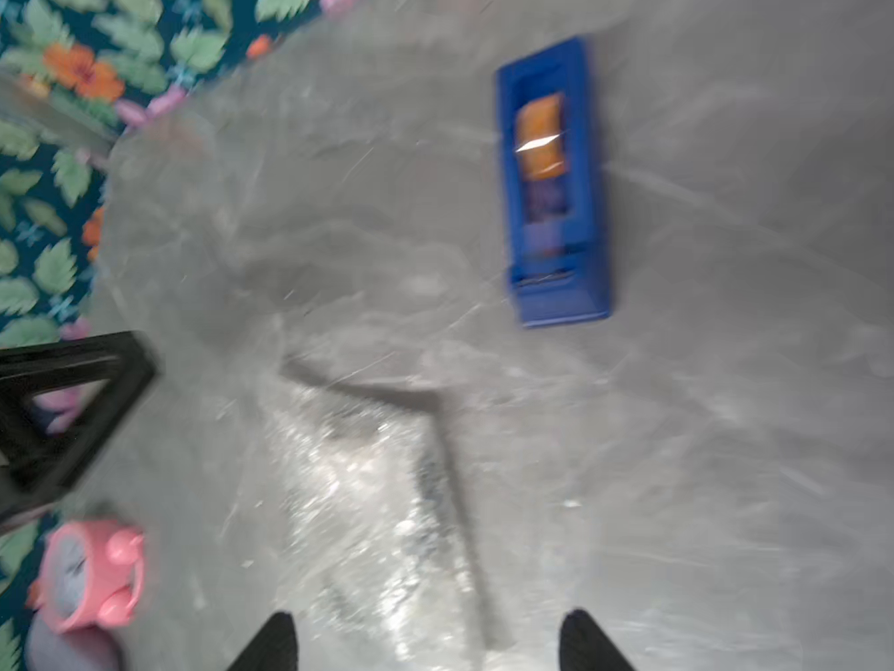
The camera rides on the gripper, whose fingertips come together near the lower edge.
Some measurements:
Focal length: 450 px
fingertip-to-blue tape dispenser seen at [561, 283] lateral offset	Right: 9.3 cm
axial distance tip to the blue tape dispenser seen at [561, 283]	19.7 cm
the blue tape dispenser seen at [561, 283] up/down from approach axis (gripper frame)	Up: 2.1 cm
